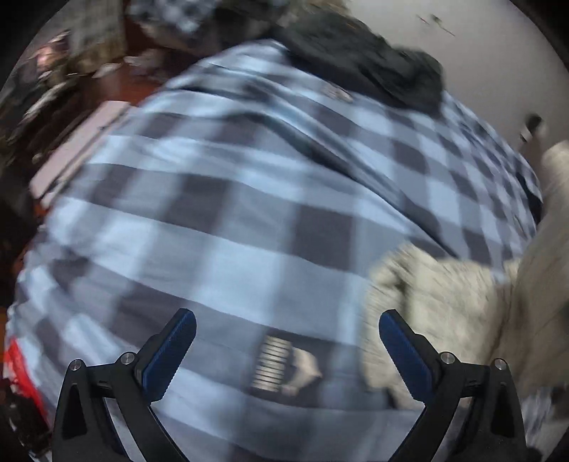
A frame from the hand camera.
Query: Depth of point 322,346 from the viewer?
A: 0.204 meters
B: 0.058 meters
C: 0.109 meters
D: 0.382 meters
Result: A
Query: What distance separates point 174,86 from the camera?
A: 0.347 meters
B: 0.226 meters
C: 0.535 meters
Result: A
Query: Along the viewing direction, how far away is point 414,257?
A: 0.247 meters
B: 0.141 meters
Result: A
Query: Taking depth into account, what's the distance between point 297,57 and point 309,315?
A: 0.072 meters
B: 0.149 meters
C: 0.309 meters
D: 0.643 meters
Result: D
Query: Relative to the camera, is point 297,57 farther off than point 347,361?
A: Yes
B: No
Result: A
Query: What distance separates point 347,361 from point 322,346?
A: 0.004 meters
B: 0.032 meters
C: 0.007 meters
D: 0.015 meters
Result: B
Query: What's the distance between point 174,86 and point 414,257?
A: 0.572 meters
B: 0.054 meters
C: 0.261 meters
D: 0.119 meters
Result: A
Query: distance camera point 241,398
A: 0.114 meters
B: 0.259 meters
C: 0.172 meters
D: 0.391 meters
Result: C
